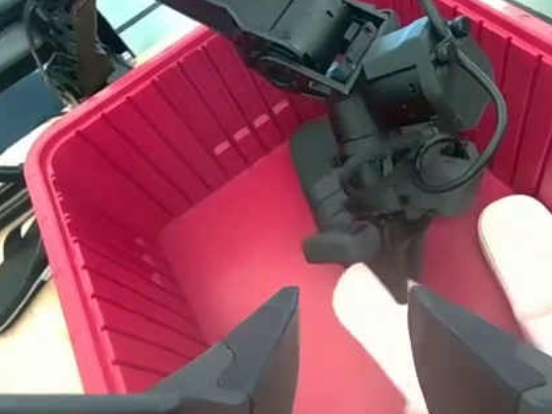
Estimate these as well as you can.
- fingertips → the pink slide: 35.0cm
